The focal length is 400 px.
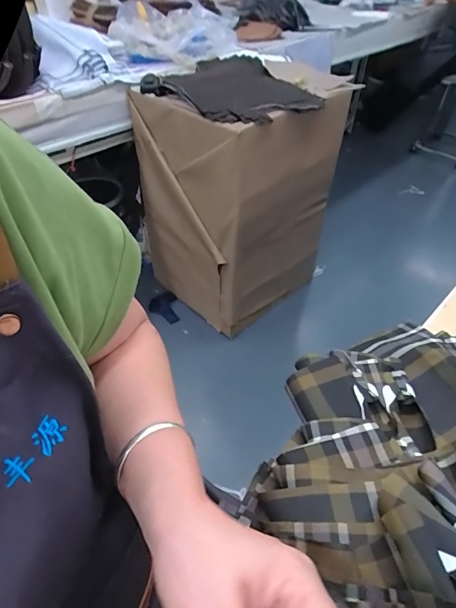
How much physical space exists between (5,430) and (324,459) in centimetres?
21.9

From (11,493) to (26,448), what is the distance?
22mm

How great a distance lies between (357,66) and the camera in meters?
1.904

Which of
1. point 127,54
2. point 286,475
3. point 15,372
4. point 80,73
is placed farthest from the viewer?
point 127,54

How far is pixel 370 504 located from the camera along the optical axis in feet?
0.913

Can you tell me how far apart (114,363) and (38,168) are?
15.2 cm

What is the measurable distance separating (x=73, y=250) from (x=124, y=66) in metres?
1.064

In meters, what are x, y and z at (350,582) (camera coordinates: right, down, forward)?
(0.071, 0.160, 0.230)

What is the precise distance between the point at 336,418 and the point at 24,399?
23.6cm

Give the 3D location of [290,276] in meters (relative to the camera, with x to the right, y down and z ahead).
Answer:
(0.224, -0.099, 1.429)

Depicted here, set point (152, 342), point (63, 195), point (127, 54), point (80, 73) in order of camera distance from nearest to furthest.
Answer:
point (63, 195)
point (152, 342)
point (80, 73)
point (127, 54)

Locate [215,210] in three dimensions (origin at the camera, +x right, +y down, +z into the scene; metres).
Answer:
(-0.033, -0.253, 1.081)

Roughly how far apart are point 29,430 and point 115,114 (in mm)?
1108

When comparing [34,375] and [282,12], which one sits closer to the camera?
[34,375]

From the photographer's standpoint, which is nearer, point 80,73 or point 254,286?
point 80,73

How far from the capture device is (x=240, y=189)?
3.263 ft

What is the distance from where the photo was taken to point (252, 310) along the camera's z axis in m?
1.427

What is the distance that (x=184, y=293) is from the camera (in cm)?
149.1

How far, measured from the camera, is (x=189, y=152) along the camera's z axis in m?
1.030

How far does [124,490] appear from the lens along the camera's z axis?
10.23 inches

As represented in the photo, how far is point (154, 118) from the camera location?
105.0cm

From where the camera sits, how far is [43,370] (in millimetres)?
212

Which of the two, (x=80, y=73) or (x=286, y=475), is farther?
(x=80, y=73)
